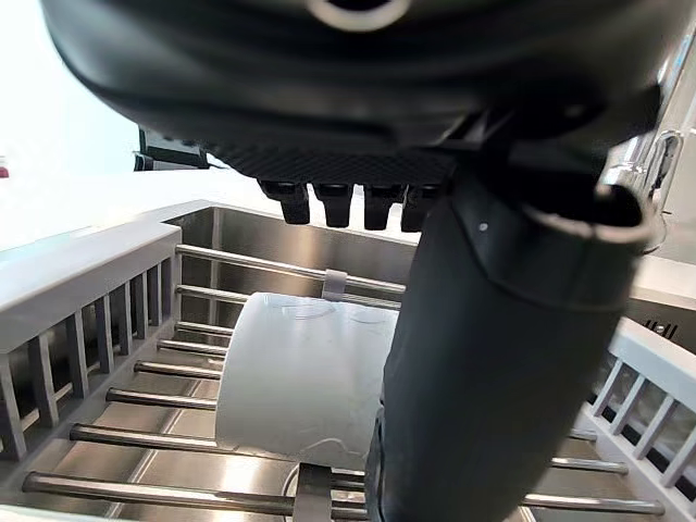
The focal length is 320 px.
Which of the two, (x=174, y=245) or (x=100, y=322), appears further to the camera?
(x=174, y=245)

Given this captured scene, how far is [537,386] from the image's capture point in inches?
1.81

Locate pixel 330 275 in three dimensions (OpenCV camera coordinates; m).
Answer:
(-0.024, -0.003, 0.235)

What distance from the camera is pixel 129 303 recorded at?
20.0cm

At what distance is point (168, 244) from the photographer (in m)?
0.220

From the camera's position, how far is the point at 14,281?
13.1 centimetres

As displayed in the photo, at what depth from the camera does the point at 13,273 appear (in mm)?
136

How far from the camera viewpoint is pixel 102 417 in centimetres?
17.2

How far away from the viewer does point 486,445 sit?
51 millimetres

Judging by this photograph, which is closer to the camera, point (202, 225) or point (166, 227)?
point (166, 227)

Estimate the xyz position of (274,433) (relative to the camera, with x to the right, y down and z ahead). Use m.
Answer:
(-0.032, 0.055, 0.117)

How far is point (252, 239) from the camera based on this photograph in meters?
0.364

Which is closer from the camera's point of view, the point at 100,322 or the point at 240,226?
the point at 100,322

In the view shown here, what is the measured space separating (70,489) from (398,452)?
0.462ft

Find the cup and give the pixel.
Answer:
[306, 376]

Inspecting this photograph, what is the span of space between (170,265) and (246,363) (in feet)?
0.487

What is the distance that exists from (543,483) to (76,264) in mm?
279

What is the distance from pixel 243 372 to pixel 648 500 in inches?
8.78
